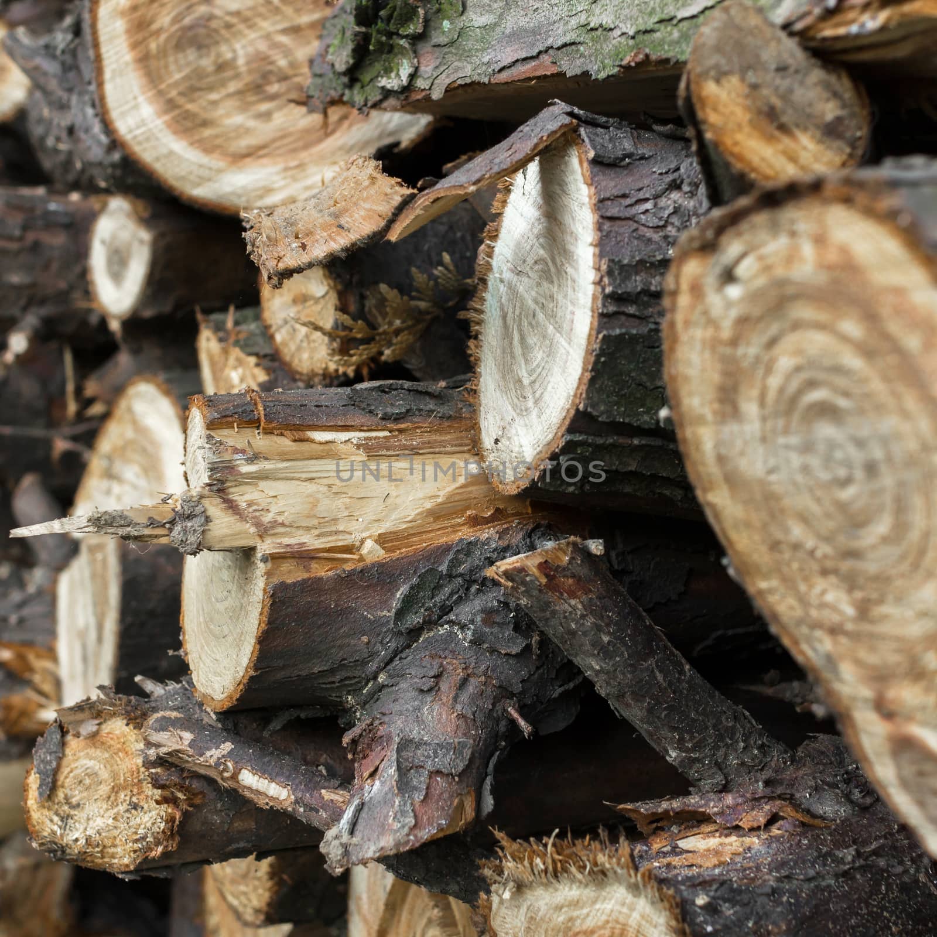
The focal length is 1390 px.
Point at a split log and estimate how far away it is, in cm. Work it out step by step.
Location: (318, 478)
Edges: (18, 534), (475, 459)
Span in pixels = √((475 − 18)² + (534 − 459)²) = 463 px
Physical span ≈ 17.2 cm
Distance = focal length × physical span ÷ span in pixels = 1390 × 17.2 ÷ 463 = 51.6 cm
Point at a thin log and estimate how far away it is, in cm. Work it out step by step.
Location: (637, 665)
Edges: (519, 556), (749, 775)
Span in pixels = √((749 − 519)² + (775 − 556)²) = 318 px
Physical span ≈ 11.2 cm
Distance = focal length × physical span ÷ span in pixels = 1390 × 11.2 ÷ 318 = 49.0 cm
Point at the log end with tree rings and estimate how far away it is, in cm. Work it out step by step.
Location: (537, 312)
Edges: (512, 492), (562, 138)
Span in pixels = √((562 − 512)² + (492 − 138)²) = 358 px
Physical span ≈ 12.7 cm
Distance = focal length × physical span ÷ span in pixels = 1390 × 12.7 ÷ 358 = 49.3 cm
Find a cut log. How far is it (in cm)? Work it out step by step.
Location: (577, 305)
Edges: (566, 106), (580, 499)
Span in pixels = √((580 − 566)² + (499 − 106)²) = 393 px
Physical span ≈ 13.4 cm
Distance = focal length × physical span ÷ span in pixels = 1390 × 13.4 ÷ 393 = 47.4 cm
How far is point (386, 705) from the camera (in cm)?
51.4
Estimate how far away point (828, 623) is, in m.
0.370
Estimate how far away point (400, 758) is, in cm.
48.3
